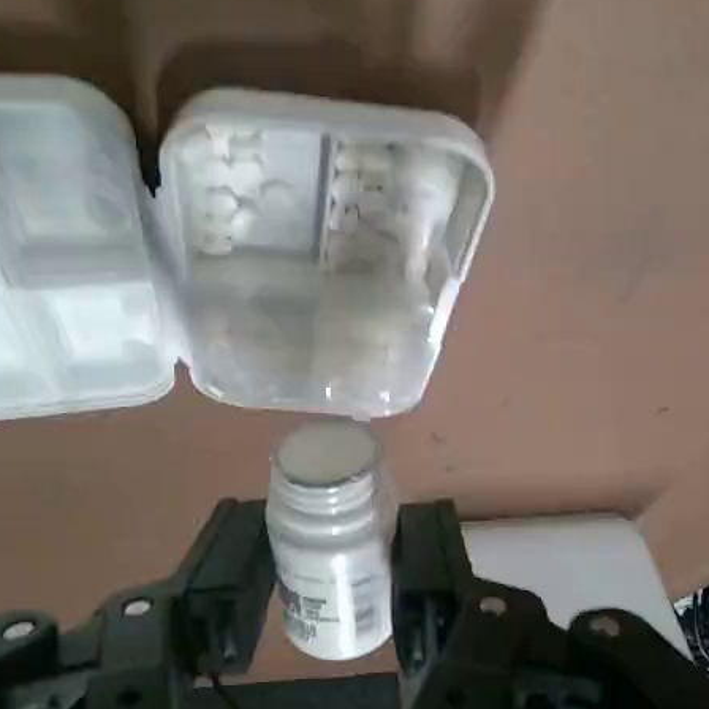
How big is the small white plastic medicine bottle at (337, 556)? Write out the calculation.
Real size: about 5.4 cm
Edges: (315, 424), (355, 655)
Size in pixels = sqrt((355 - 315)^2 + (655 - 424)^2) = 234 px
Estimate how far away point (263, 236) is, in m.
0.155
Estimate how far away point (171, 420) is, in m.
0.244
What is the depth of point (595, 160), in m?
0.162
